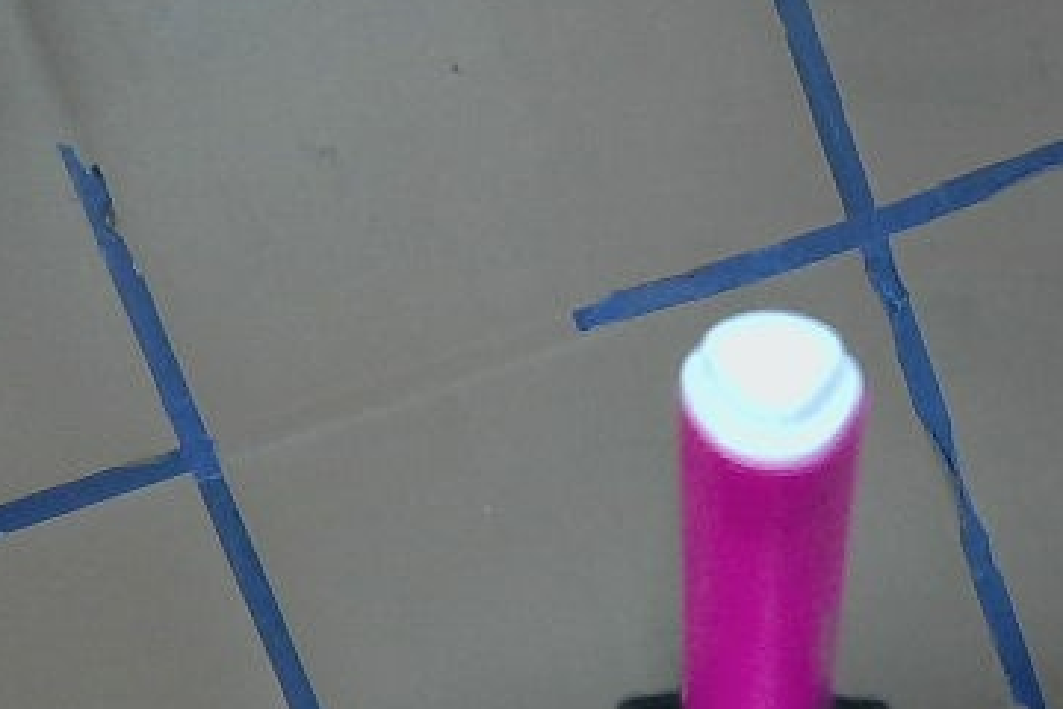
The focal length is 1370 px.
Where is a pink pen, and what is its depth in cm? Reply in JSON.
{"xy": [775, 403], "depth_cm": 10.8}
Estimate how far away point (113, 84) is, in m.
0.45
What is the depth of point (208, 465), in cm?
46.6
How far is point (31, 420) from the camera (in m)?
0.47
